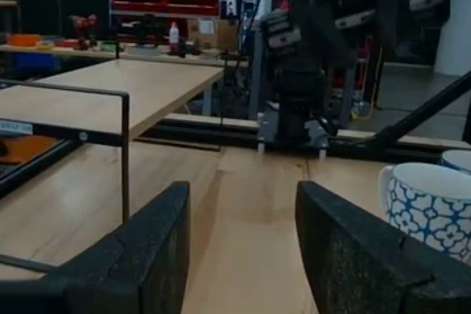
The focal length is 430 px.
(1) the blue-and-white patterned mug at pixel 435,199 less than 0.4 m from the end effector fingertips
Solution: yes
